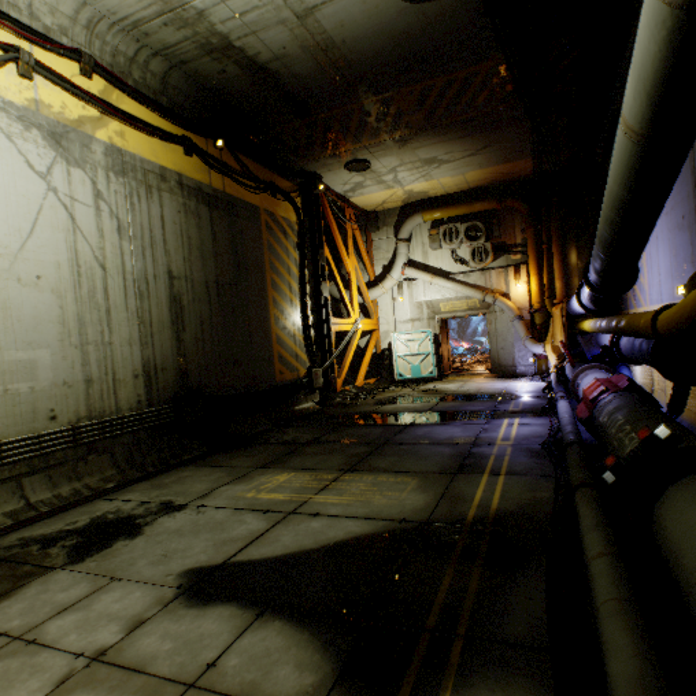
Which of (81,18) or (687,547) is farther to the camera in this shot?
(81,18)

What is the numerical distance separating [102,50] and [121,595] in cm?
812

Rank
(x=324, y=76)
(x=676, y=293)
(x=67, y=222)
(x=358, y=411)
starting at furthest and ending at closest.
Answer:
(x=358, y=411)
(x=324, y=76)
(x=67, y=222)
(x=676, y=293)

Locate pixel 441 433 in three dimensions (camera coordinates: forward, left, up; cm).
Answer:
(781, -170, -154)

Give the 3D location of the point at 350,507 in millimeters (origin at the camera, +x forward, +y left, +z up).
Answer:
(4723, -32, -1722)

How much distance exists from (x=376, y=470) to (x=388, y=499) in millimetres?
1130

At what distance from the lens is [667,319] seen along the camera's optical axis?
9.49 feet

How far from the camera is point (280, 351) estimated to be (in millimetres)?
11436

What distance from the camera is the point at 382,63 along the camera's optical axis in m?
8.60

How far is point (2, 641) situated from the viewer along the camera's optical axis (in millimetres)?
2995

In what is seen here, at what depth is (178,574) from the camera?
3.65 m

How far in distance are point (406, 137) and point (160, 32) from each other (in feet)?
21.1

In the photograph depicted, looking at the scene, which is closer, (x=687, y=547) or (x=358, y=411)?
(x=687, y=547)

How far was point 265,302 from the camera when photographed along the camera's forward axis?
11003 mm

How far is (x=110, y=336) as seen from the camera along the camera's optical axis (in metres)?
7.09

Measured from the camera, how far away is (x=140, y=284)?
303 inches

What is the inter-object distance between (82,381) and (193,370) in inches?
87.4

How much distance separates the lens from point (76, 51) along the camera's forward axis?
687 centimetres

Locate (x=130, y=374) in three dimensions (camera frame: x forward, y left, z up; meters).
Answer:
(7.37, 3.55, -0.44)

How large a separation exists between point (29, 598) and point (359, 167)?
12.8 metres

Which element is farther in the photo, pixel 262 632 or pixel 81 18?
pixel 81 18

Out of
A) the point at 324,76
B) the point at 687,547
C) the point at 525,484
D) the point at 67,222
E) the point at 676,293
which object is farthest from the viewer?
the point at 324,76

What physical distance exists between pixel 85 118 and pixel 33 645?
715cm
